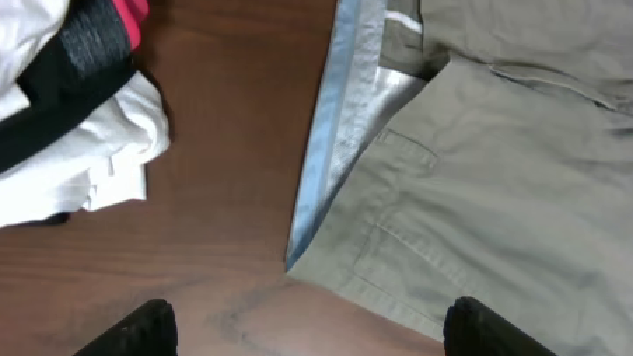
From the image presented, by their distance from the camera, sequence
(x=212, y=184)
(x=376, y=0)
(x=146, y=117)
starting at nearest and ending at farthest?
1. (x=146, y=117)
2. (x=212, y=184)
3. (x=376, y=0)

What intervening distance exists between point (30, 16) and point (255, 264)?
21.5 centimetres

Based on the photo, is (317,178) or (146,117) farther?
(317,178)

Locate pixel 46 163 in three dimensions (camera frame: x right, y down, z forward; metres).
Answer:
(-0.168, -0.009, 0.279)

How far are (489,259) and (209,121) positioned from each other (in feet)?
0.812

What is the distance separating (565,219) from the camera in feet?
1.237

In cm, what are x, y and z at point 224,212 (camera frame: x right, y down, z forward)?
(-7.0, 2.6, 34.7)

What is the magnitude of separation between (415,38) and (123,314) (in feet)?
1.028

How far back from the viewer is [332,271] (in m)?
0.352

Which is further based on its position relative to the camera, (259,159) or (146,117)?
(259,159)

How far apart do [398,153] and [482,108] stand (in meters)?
0.082

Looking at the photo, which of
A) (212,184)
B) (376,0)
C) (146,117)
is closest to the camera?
(146,117)

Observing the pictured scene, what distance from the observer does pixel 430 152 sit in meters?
0.367

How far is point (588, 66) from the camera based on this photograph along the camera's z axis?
0.393 meters

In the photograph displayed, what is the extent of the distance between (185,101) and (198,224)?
0.313 feet

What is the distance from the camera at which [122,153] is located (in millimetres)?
308

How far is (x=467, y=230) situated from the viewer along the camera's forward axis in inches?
14.43

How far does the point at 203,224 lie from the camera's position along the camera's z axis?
1.131 ft

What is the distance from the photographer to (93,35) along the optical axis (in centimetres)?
26.9

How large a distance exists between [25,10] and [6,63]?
0.029 metres

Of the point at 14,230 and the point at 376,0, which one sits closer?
the point at 14,230

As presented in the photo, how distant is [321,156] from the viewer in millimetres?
358

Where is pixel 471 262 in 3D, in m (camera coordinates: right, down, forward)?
(0.123, 0.067, 0.365)
